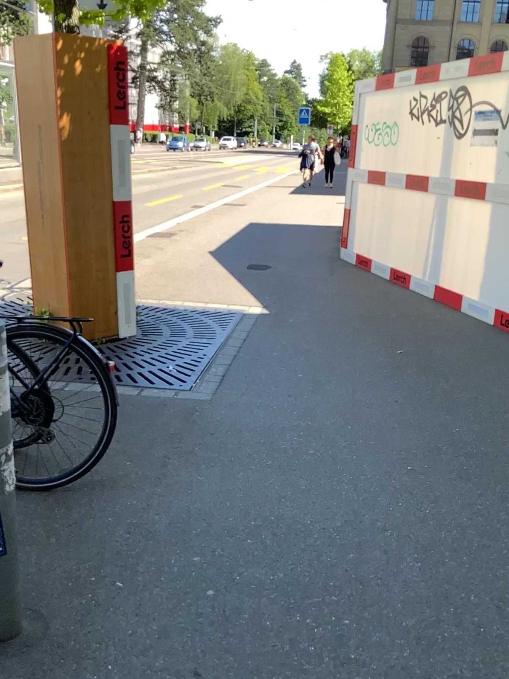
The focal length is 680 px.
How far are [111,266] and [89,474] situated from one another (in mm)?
2340

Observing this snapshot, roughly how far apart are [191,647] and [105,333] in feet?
10.8

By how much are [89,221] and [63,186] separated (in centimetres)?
29

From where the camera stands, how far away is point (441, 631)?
204 cm

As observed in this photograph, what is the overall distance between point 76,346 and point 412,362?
248 centimetres

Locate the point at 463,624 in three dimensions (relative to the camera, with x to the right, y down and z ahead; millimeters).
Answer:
(648, 885, 2073)

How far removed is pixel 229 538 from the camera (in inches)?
99.6

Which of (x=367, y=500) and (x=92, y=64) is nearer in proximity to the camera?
(x=367, y=500)

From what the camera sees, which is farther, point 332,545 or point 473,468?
point 473,468

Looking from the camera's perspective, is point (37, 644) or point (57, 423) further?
point (57, 423)

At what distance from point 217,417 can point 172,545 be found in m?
1.22

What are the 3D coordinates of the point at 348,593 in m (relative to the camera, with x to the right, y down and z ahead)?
(0.31, 0.84, 2.22)

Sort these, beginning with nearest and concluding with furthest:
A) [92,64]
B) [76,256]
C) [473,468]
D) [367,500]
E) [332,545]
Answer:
[332,545] < [367,500] < [473,468] < [92,64] < [76,256]

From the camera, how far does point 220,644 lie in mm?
1986

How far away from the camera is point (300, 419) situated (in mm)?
3622

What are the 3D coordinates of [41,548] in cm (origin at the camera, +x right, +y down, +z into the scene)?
(-76, 75, 244)

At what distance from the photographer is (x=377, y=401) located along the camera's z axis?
3903 mm

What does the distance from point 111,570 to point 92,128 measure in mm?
3124

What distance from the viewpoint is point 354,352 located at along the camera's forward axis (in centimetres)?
474

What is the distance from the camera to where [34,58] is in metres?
4.49

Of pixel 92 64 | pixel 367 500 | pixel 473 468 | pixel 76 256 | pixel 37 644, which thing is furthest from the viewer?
pixel 76 256

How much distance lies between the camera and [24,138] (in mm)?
4706

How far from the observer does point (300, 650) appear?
1.96m
